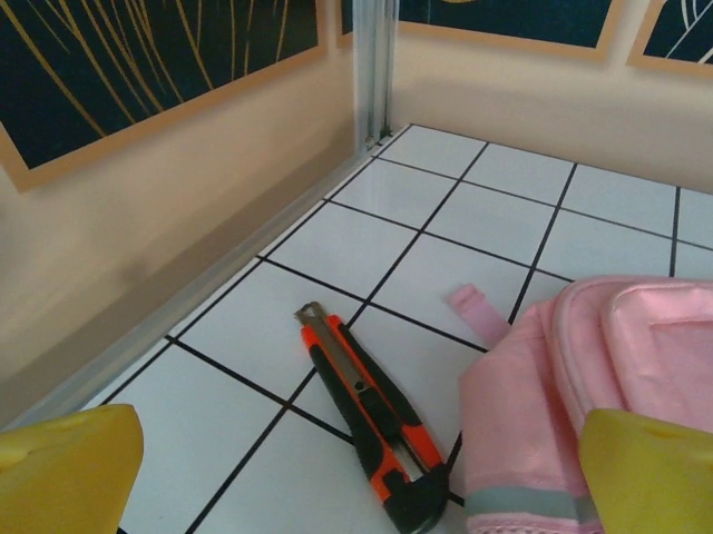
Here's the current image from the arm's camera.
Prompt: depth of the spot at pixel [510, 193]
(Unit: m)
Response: 0.442 metres

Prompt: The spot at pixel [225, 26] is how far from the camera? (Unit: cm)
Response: 35.4 centimetres

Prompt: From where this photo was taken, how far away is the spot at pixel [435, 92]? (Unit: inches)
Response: 21.0 inches

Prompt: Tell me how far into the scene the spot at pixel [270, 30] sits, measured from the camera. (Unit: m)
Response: 0.396 metres

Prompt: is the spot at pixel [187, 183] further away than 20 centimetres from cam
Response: yes

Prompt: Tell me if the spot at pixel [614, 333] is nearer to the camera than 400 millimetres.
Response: yes

